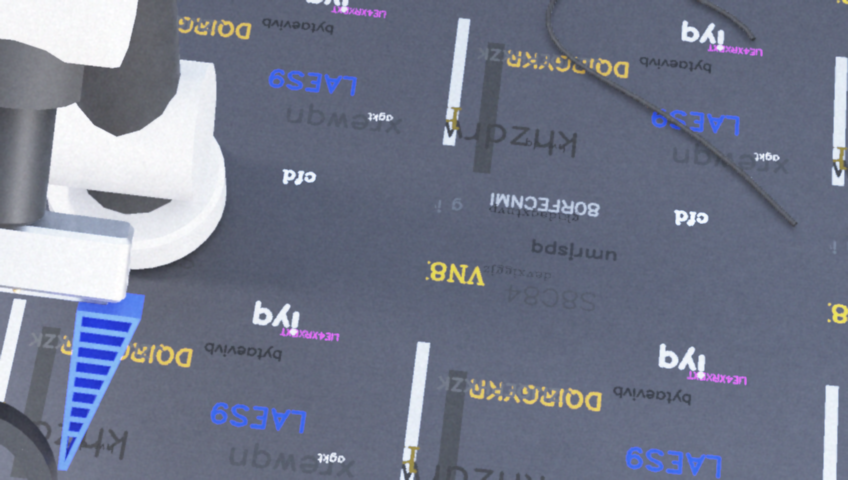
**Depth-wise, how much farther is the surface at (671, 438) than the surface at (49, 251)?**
45cm.

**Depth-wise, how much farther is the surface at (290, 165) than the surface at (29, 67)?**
62cm.

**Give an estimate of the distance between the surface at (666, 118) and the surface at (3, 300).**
52cm.

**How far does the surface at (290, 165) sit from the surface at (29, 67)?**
63cm.

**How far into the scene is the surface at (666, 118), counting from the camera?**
203cm.

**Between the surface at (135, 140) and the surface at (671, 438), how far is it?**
44cm.

